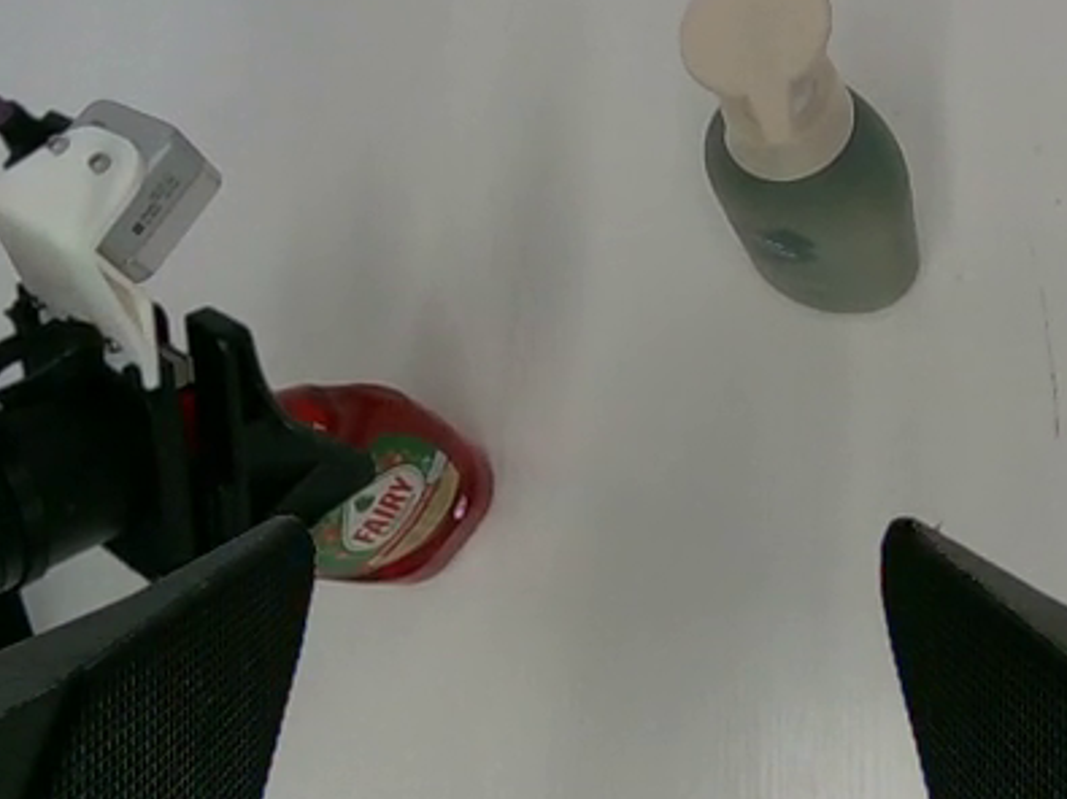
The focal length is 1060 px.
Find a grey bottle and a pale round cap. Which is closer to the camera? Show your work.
Grey bottle: at (806, 168), depth ≈ 37.9 cm
Pale round cap: at (760, 22), depth ≈ 32.7 cm
Comparison: 32.7 < 37.9
Answer: pale round cap
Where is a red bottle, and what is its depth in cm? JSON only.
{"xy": [398, 533], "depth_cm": 47.1}
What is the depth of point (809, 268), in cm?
45.3
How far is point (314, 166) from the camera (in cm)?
63.6
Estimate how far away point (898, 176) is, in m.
0.41
